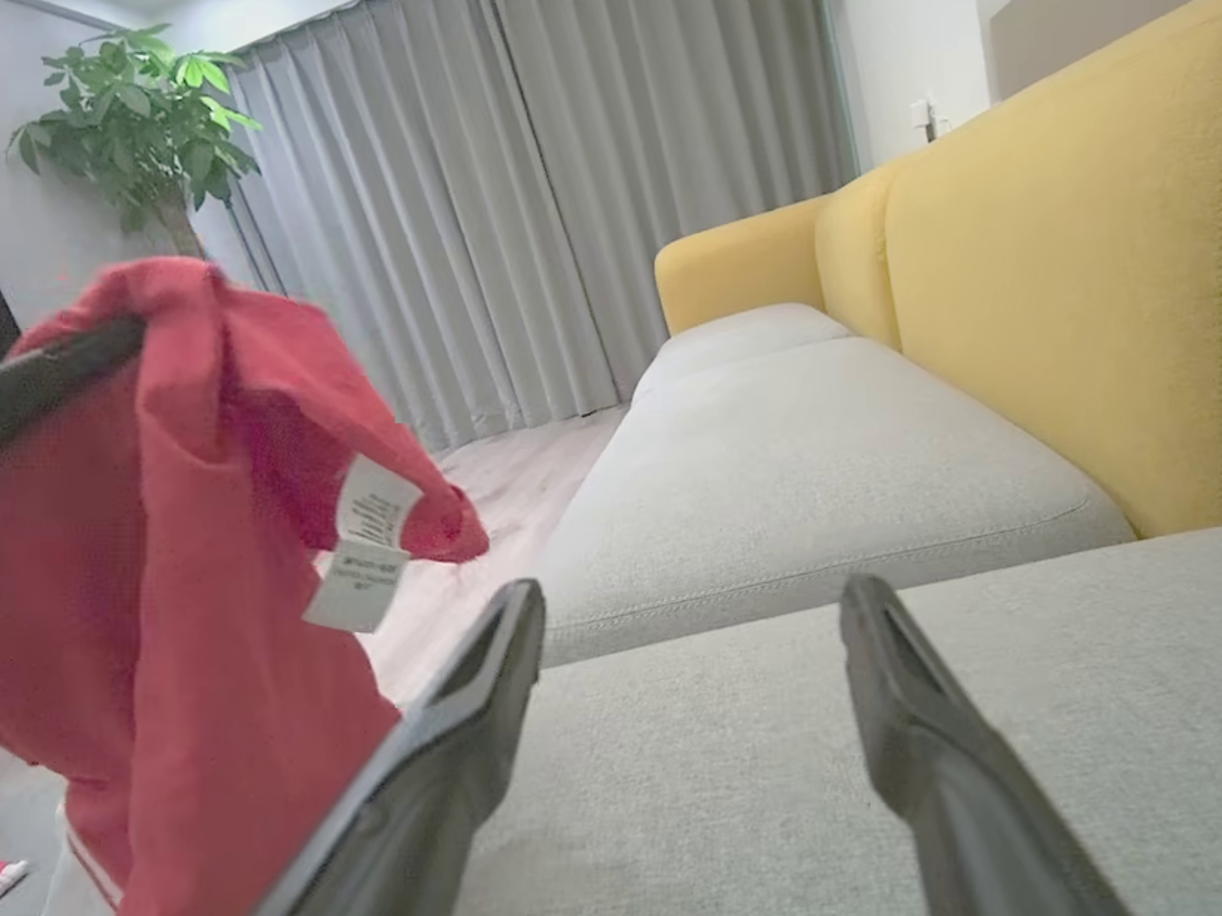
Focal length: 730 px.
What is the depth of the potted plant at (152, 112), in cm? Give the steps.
Real span ≈ 67.5 cm
Endpoints: (97, 198), (191, 52)
Span in the image = √((191 - 97)² + (198 - 52)²) = 174 px
Depth = focal length × real span / span in the image = 730 × 67.5 / 174 = 283.2 cm
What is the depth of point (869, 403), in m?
0.926
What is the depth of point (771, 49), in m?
3.134
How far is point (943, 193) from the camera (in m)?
1.022
